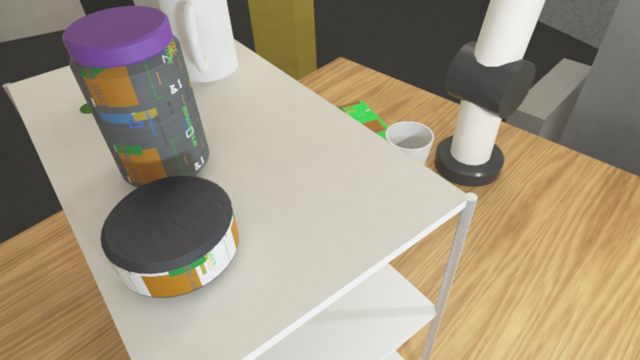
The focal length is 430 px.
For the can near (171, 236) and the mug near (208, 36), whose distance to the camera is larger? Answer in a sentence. The mug is the more distant one.
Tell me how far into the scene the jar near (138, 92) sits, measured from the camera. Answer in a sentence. It's roughly 28.8 centimetres from the lens.
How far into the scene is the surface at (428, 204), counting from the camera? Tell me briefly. Estimated at 32.8 centimetres.
